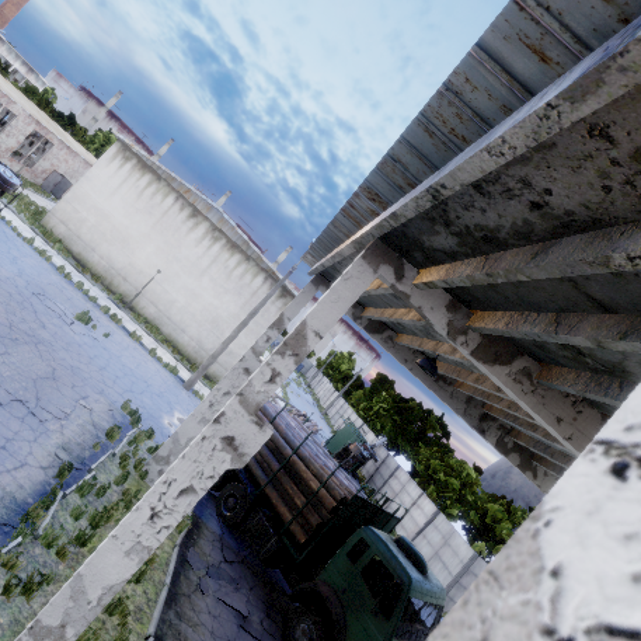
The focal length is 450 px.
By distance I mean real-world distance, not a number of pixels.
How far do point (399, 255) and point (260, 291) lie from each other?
2363 cm

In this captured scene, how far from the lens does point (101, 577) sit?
6.25m

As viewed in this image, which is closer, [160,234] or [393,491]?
[160,234]

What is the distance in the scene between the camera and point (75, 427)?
40.5 feet

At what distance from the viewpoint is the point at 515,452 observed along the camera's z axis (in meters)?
14.5

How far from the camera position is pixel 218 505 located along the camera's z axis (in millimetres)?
15064

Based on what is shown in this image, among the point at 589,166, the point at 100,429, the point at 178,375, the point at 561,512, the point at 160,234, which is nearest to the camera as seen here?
the point at 561,512

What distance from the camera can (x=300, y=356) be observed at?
21.3ft

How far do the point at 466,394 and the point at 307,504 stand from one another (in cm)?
571

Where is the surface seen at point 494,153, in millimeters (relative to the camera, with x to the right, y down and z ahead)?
(1028, -1014, 2740)

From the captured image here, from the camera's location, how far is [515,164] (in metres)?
3.21

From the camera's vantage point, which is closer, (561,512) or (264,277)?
(561,512)

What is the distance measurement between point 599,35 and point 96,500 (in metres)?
12.2

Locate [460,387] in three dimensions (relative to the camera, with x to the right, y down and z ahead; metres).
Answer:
(4.00, 1.89, 13.75)

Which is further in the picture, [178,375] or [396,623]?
[178,375]

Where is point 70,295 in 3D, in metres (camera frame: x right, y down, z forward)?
(-12.69, -1.33, 21.52)

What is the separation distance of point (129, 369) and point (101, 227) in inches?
525

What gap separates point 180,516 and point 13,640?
322cm

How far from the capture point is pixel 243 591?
12.6 m

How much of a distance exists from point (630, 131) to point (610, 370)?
3.95 meters

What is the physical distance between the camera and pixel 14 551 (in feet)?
25.3

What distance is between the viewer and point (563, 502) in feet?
2.60

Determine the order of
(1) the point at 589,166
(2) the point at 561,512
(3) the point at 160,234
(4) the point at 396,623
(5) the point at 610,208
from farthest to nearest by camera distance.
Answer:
1. (3) the point at 160,234
2. (4) the point at 396,623
3. (5) the point at 610,208
4. (1) the point at 589,166
5. (2) the point at 561,512
